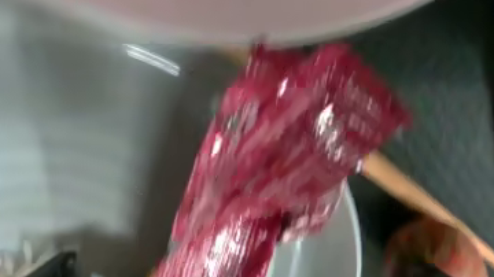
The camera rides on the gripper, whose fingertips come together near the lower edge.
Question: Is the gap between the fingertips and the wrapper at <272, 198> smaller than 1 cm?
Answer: nope

